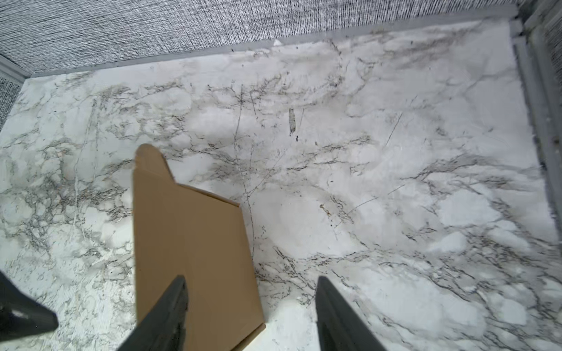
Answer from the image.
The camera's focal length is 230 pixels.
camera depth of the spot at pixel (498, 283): 0.284 metres
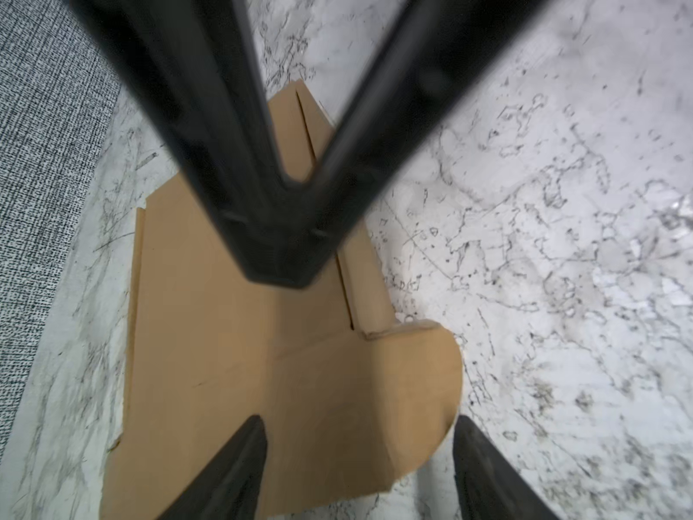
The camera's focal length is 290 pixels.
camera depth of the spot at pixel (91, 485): 0.223 metres
